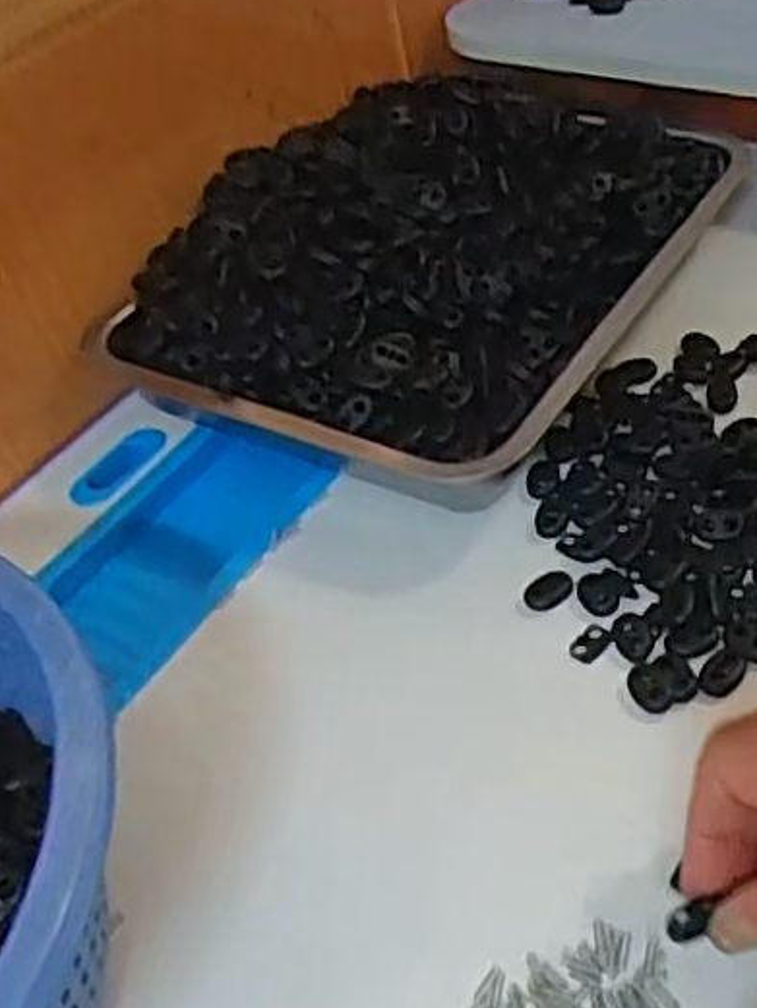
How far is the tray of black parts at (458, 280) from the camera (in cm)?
56.9
